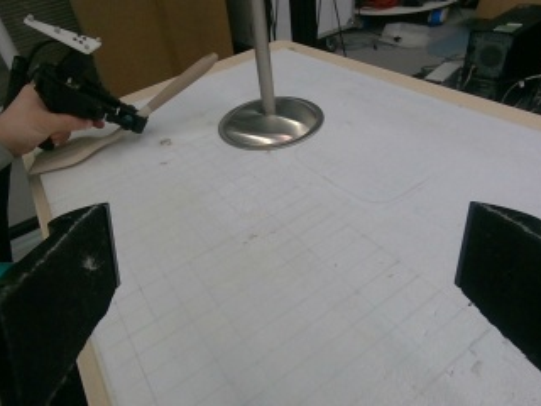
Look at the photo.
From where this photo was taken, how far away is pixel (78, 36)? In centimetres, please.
Roughly 43.2 centimetres
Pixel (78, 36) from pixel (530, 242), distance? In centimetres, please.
Roughly 50.4 centimetres
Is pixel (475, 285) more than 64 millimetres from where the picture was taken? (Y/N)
Y
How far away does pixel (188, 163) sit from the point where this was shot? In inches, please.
Roughly 18.3 inches
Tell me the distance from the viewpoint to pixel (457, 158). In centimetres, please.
Roughly 41.2 centimetres
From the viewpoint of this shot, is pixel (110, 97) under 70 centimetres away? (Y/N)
Y
